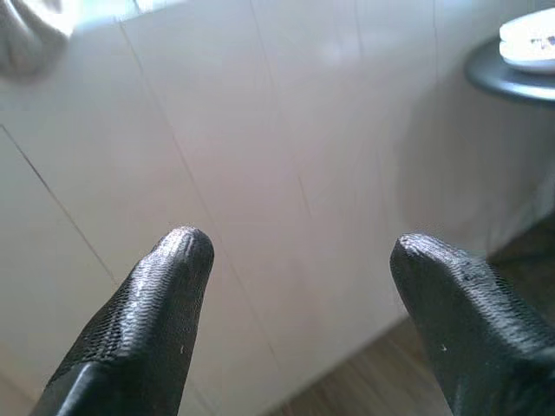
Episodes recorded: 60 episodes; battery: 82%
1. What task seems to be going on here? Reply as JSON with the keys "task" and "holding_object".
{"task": "unclear", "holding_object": false}
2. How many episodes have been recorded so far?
60 episodes
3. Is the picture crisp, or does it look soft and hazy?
Soft and slightly hazy
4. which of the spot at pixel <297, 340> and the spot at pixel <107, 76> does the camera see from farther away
The spot at pixel <297, 340>
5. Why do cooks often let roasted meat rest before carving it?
Resting helps the meat hold on to its juices when it is cut.
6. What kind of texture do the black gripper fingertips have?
A fine, ribbed or woven-looking texture
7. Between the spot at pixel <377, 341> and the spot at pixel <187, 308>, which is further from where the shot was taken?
The spot at pixel <377, 341>
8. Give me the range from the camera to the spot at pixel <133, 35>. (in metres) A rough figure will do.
0.48 metres
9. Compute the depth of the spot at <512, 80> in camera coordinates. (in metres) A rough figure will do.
0.55 metres
